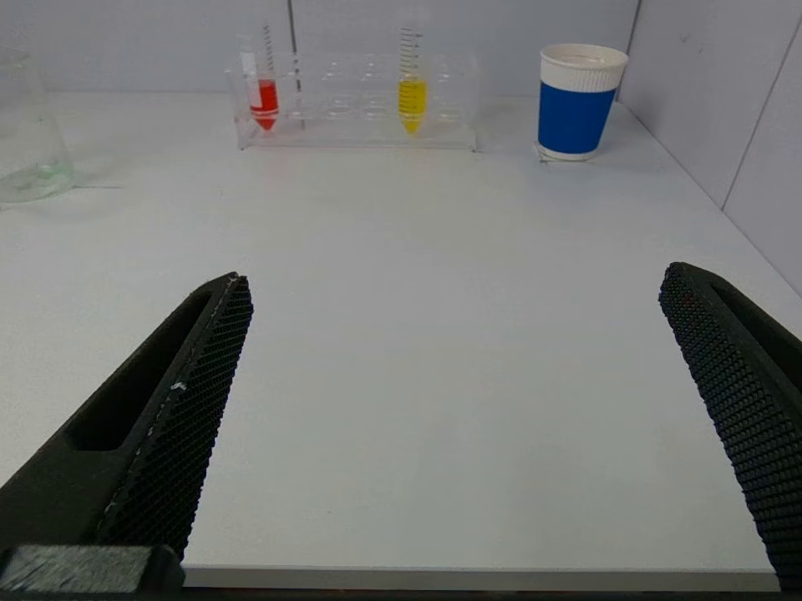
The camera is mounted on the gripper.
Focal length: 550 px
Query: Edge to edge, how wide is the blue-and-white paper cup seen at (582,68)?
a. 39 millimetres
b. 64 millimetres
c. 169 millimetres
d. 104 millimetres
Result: b
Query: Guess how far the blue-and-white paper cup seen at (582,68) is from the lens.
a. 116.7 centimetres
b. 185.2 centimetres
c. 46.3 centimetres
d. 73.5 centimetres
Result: c
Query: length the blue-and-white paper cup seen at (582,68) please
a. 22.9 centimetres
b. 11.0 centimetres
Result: b
